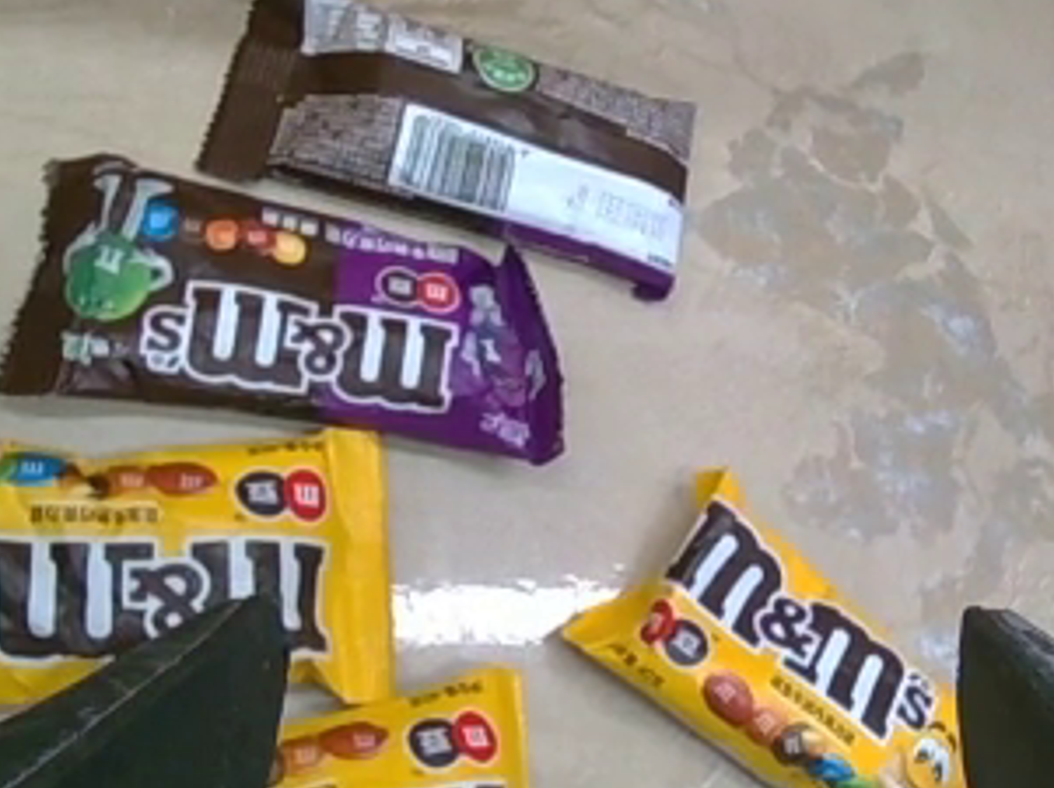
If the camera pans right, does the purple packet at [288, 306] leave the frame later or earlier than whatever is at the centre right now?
earlier
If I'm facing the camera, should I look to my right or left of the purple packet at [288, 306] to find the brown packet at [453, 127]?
left
